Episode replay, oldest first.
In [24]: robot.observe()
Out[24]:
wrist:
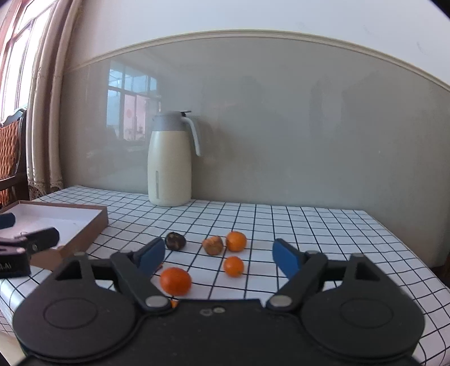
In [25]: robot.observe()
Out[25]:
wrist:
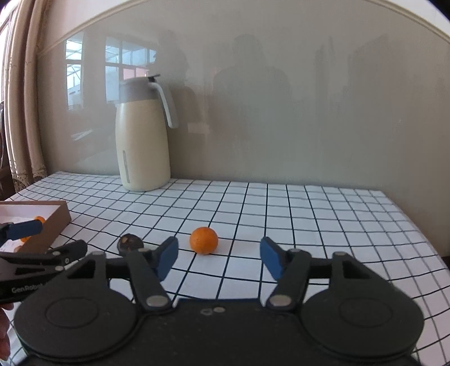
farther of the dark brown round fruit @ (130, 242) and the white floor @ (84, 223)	The white floor.
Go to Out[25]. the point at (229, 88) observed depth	45.7 cm.
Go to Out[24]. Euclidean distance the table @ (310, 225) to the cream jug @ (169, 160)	40.8 cm.
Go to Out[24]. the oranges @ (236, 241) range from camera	36.4 cm.
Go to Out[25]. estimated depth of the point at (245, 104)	46.4 cm.
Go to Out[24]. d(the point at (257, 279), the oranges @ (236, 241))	8.8 cm.
